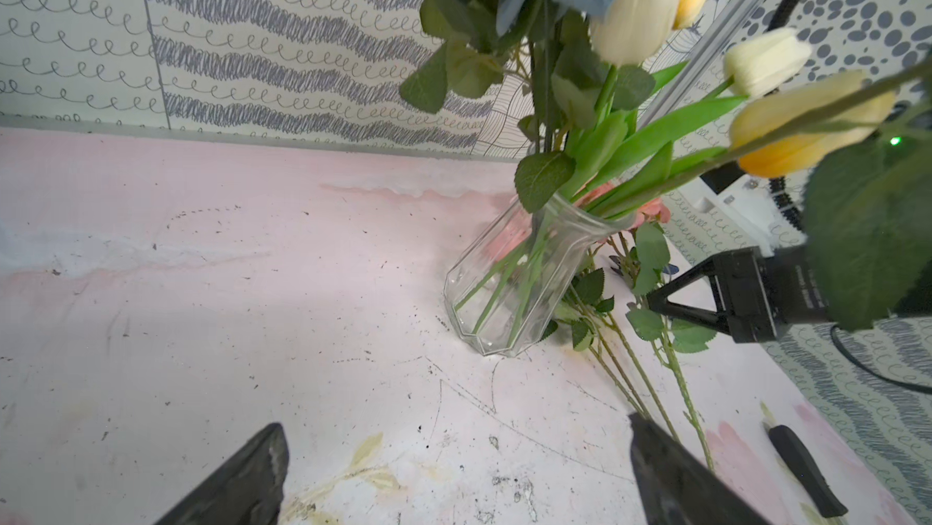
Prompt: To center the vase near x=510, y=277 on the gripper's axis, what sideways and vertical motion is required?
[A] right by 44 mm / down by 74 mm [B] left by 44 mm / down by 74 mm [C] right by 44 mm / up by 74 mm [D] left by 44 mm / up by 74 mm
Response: [A]

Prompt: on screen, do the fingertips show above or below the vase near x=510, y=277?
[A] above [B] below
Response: [B]

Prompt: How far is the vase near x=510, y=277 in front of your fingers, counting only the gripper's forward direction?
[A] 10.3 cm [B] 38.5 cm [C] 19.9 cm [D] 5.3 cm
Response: [C]

